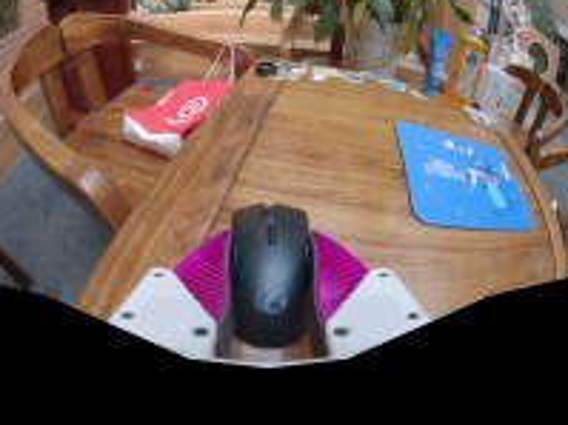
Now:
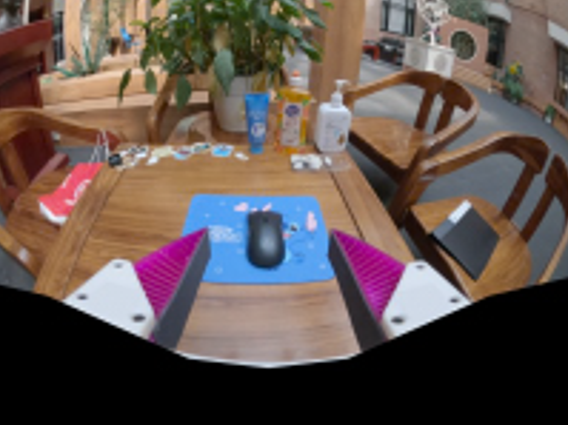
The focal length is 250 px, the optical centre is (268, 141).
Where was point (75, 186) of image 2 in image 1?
[180, 105]
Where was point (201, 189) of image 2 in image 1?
[397, 117]
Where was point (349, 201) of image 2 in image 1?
[519, 161]
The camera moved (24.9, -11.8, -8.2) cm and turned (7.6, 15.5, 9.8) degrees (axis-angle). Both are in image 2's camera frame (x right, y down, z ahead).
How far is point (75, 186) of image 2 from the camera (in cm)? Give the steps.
Match in image 1: (180, 105)
Lens distortion: too large to triangulate
Estimated depth ~ 65.4 cm
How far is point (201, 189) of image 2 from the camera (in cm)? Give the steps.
Match in image 1: (397, 117)
Lens distortion: too large to triangulate
Estimated depth ~ 52.1 cm
